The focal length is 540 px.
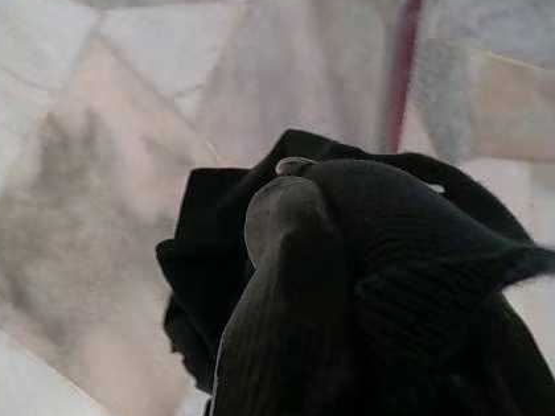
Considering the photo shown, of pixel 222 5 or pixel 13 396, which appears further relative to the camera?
pixel 222 5

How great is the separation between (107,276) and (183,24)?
34.8 cm

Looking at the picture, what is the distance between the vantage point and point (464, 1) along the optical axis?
761 mm

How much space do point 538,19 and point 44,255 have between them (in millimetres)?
744

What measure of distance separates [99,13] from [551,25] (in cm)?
63.1

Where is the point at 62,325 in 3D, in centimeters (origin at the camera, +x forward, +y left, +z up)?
(63.9, 25.9, -14.2)

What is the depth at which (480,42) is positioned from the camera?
0.751m

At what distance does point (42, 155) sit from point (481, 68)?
596mm

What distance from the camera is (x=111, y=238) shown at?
66.2 centimetres

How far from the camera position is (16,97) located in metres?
0.687

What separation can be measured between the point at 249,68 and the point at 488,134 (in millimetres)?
332

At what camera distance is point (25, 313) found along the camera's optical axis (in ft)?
2.095

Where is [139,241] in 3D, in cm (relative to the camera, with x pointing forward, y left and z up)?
(66.4, 17.2, -4.1)

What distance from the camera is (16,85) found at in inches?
27.18

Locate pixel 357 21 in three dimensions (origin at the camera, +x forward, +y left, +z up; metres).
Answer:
(0.735, -0.109, 0.254)

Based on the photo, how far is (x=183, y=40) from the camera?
28.18 inches

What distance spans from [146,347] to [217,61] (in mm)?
379

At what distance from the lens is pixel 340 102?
0.714 m

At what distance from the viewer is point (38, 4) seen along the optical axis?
71.2 cm
